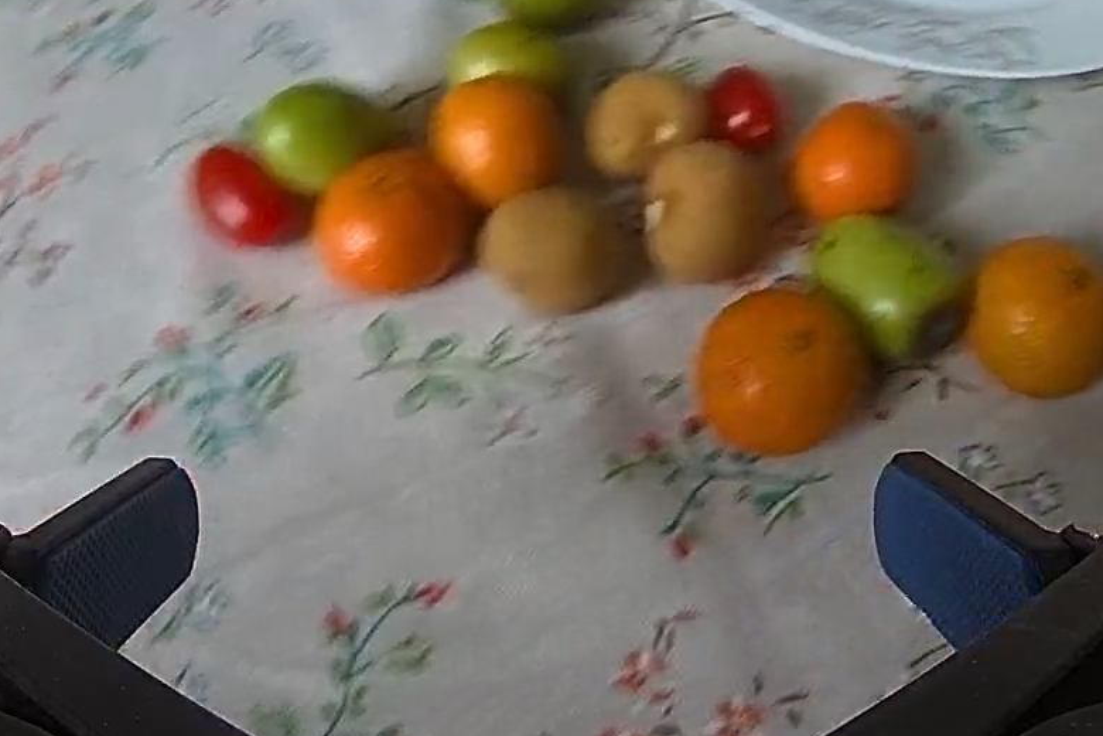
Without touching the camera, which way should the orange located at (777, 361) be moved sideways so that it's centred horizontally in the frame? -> left
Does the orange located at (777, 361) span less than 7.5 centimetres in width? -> yes
